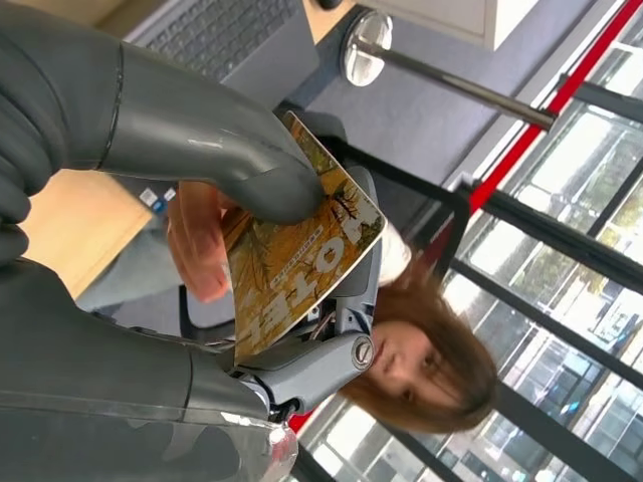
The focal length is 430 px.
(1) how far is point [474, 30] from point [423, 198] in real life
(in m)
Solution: 0.469 m
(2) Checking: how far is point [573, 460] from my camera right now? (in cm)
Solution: 218.3 cm
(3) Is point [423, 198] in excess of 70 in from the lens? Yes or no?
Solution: no
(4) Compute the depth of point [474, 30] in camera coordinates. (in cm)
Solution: 65.9 cm
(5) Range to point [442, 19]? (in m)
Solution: 0.665 m
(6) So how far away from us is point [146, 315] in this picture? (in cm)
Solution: 191.1 cm
